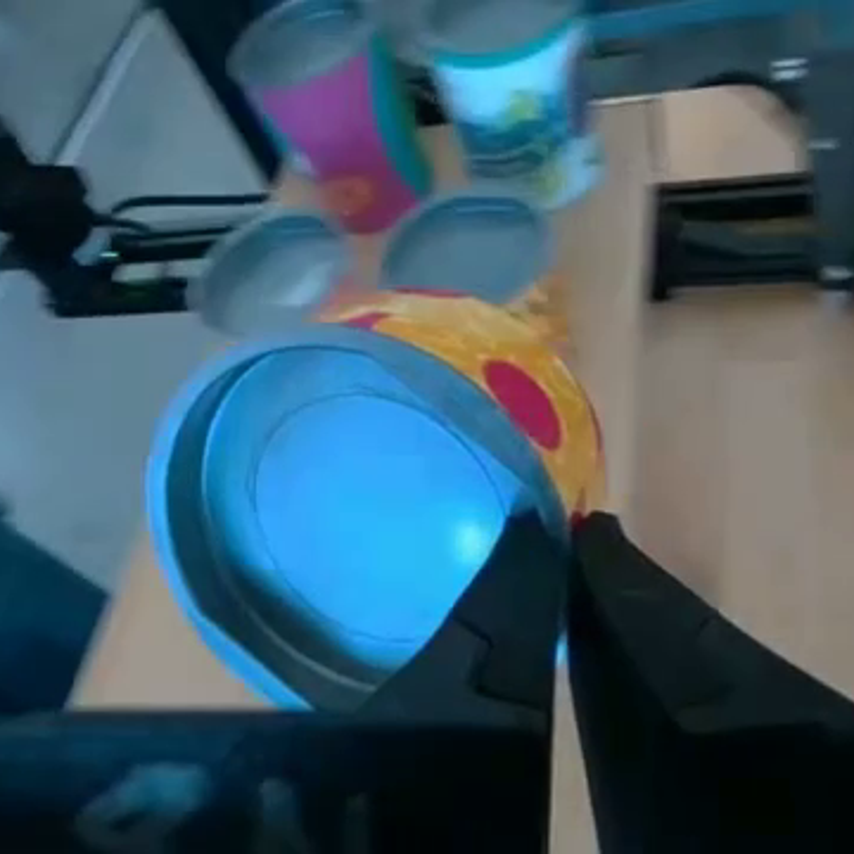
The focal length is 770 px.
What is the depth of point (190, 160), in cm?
225.0
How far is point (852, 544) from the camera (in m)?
0.38
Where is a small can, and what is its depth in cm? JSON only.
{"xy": [504, 43], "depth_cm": 28.6}
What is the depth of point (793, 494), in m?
0.40
